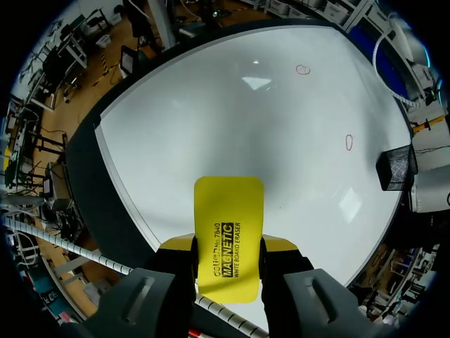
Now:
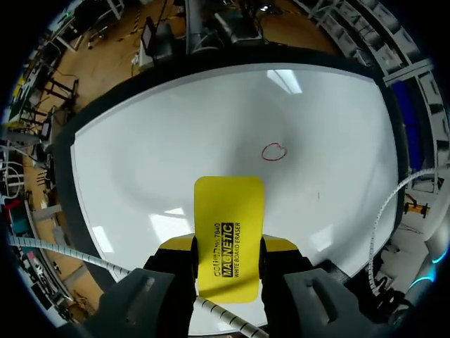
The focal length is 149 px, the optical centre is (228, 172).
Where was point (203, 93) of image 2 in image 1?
[236, 45]
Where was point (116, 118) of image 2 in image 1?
[159, 76]
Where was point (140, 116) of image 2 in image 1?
[188, 66]
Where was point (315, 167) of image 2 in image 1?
[331, 77]
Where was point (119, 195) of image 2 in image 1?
[183, 135]
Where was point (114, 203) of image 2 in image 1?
[176, 149]
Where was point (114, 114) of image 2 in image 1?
[155, 75]
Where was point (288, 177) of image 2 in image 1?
[321, 83]
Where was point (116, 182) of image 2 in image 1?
[176, 124]
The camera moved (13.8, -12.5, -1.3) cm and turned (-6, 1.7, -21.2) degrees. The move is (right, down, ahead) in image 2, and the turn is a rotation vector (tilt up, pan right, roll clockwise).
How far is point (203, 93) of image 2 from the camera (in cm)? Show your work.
Same point in image 1: (236, 45)
Lens distortion: too large to triangulate
Depth by eye ≈ 19.9 cm
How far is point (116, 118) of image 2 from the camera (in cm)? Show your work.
Same point in image 1: (159, 76)
Lens distortion: too large to triangulate
Depth by eye ≈ 18.8 cm
